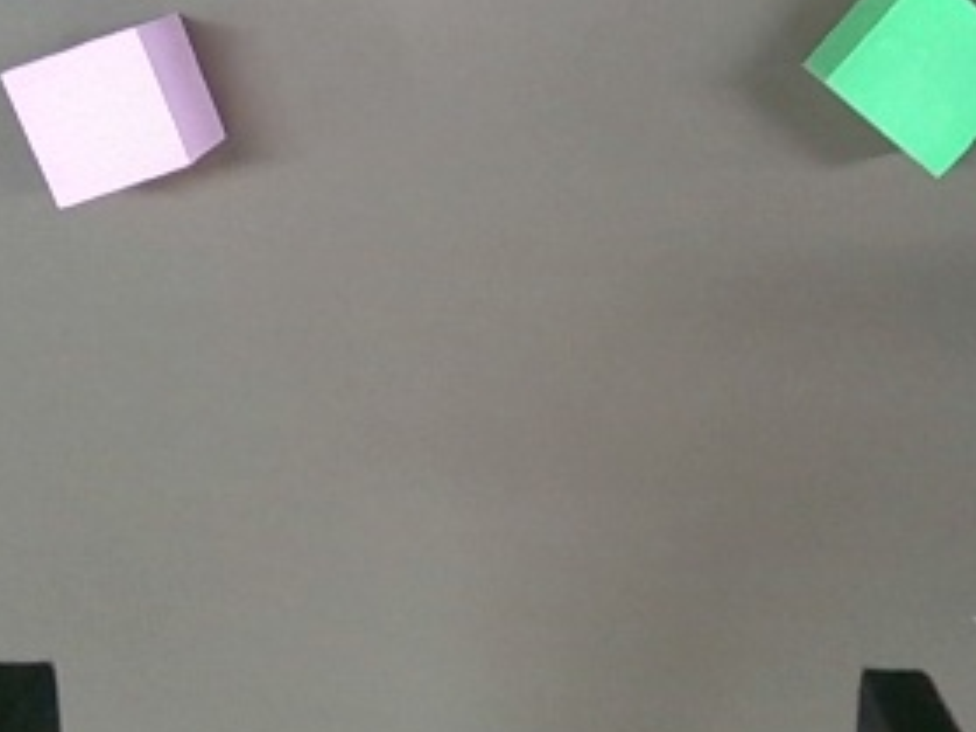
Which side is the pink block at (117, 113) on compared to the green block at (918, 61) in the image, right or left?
Left.
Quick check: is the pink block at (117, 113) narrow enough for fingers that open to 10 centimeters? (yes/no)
Yes.
